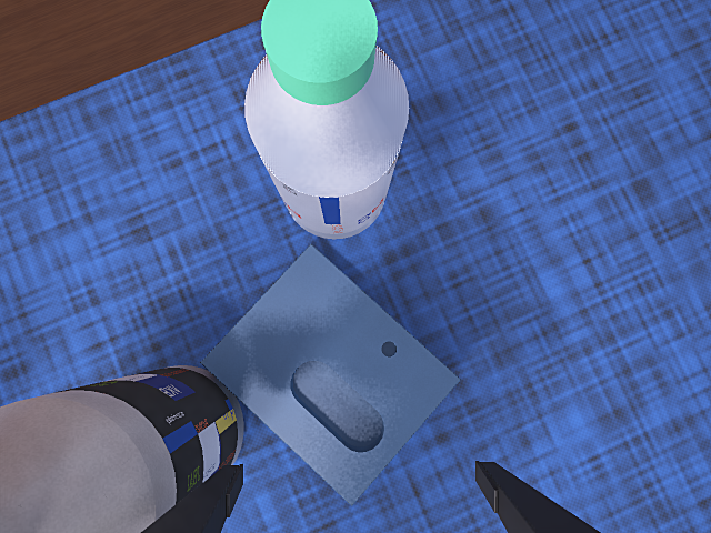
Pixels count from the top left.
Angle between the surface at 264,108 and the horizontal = 62°
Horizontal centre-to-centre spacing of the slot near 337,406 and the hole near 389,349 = 37 mm
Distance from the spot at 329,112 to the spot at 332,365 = 132 mm
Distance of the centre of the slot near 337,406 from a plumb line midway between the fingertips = 14 mm
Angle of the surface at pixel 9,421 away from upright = 31°
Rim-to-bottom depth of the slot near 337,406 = 11 mm
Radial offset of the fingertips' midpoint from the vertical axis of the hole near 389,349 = 41 mm
